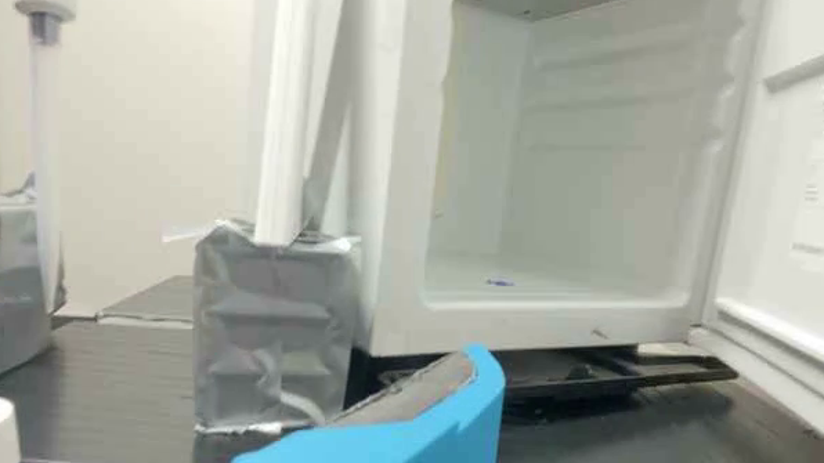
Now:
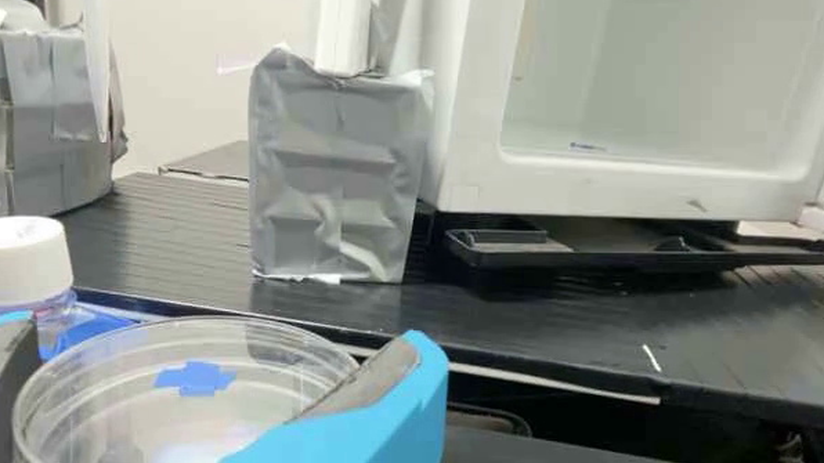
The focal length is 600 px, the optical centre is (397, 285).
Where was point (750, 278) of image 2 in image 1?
[653, 397]
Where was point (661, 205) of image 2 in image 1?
[569, 336]
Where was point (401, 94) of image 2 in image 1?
[333, 259]
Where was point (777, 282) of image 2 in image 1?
[676, 399]
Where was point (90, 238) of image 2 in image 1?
[30, 401]
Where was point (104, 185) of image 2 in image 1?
[43, 342]
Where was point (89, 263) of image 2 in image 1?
[30, 429]
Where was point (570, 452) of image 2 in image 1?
out of view
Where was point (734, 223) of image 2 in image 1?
[634, 346]
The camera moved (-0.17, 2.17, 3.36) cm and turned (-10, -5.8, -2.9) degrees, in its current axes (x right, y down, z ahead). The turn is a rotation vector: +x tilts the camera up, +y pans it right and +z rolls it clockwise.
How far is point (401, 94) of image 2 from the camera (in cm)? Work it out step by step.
In image 1: (333, 259)
Lens distortion: small
Corrected for the turn = (333, 259) rotated by (10, 5.8, 2.9) degrees = (397, 151)
Disparity in y = 151 - 94 = 57 px
Pixels from centre = 151 - 285 = -134 px
Depth = (focal length * move down - pixels from centre * move ahead) / disparity = (600 * 2.17 - (-134) * 3.36) / 57 = (1302 - (-450.24)) / 57 = 1752.24 / 57 = 30.7 cm
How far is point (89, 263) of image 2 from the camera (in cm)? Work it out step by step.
In image 1: (30, 429)
Lens distortion: small
Corrected for the turn = (30, 429) rotated by (10, 5.8, 2.9) degrees = (112, 301)
Disparity in y = 301 - 263 = 38 px
Pixels from centre = 301 - 285 = 16 px
Depth = (focal length * move down - pixels from centre * move ahead) / disparity = (600 * 2.17 - 16 * 3.36) / 38 = (1302 - 53.76) / 38 = 1248.24 / 38 = 32.8 cm
